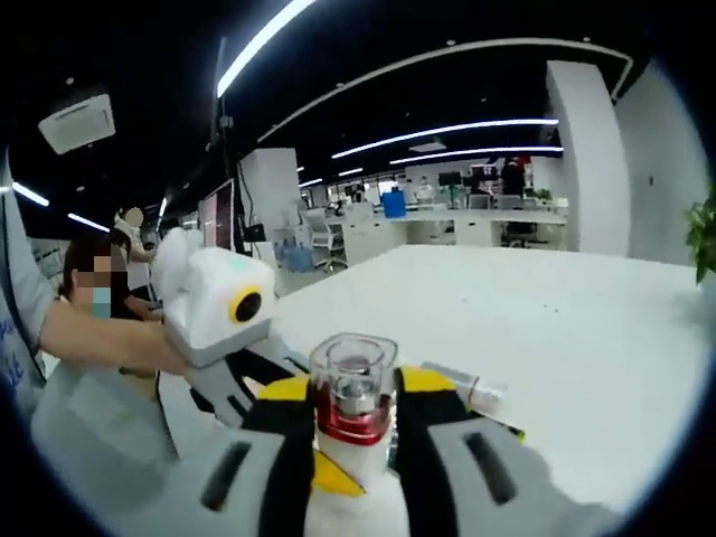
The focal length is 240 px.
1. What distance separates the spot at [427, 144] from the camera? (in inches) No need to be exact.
185 inches.
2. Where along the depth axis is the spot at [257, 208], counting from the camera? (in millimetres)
4175 millimetres.
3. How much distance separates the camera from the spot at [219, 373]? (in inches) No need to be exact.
5 inches.
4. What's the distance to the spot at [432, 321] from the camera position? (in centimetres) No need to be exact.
44 centimetres.
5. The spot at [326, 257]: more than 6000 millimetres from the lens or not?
No.
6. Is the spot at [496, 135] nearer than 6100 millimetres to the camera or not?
Yes.
